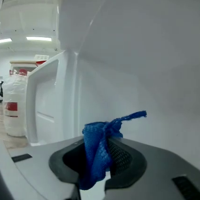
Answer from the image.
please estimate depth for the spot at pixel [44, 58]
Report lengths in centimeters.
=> 94.0 centimeters
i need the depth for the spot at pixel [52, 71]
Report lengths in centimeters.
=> 17.7 centimeters
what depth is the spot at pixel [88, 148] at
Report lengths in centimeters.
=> 7.9 centimeters
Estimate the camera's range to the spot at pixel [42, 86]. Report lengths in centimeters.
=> 22.2 centimeters
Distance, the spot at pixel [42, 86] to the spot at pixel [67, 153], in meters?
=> 0.269 meters
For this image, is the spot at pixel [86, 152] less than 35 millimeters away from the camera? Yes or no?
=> No
